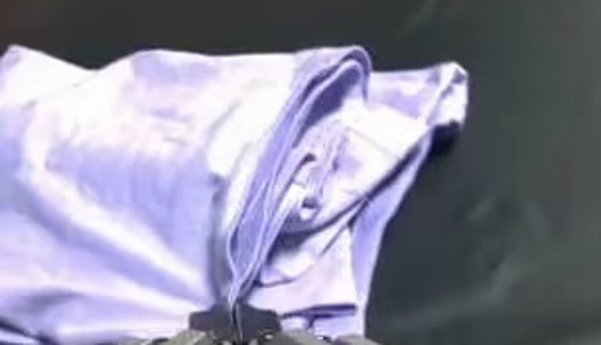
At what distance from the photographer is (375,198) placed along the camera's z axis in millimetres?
284

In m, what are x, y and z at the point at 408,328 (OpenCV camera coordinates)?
(0.039, 0.057, 0.248)

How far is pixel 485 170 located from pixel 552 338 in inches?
3.58

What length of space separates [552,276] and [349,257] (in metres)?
0.073

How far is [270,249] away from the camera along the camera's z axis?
0.830 ft

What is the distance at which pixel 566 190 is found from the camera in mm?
287

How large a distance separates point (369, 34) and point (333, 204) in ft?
0.615

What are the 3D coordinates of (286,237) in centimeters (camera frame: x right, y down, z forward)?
(-0.6, 2.6, 26.1)

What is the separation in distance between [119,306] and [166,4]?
0.366m

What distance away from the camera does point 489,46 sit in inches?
15.10

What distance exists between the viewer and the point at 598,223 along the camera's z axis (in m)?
0.270

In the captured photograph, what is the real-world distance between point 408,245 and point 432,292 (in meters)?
0.027

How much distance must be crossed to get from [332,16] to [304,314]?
0.266 meters

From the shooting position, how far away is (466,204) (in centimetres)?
29.3

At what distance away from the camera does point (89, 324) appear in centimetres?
23.4

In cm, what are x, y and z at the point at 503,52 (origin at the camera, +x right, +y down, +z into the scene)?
(10.9, -6.6, 37.5)

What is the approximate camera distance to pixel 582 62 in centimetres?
35.3

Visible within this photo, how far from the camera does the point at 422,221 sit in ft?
0.949
